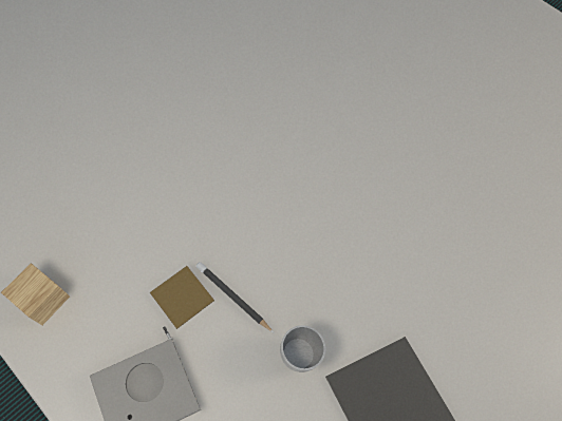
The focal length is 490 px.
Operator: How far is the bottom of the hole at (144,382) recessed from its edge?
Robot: 0.6 cm
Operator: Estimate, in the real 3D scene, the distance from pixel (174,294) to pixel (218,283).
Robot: 5.4 cm
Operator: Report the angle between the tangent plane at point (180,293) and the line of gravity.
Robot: 90 deg
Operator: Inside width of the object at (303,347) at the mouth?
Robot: 4.4 cm
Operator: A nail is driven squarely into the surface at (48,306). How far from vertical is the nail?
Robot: 90 deg
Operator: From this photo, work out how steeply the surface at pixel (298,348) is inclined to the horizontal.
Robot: 0 deg
